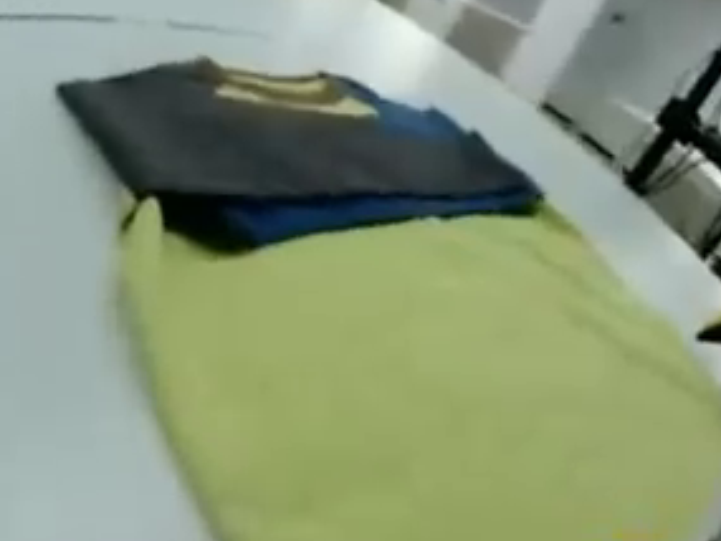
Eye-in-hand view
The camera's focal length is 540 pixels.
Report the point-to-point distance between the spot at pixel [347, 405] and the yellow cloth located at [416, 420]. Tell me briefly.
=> They're about 2.8 centimetres apart.
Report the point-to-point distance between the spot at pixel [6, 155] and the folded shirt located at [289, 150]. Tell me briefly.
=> I'd say 15.7 centimetres.
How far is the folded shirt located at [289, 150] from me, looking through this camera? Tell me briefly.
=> 30.6 centimetres or so.
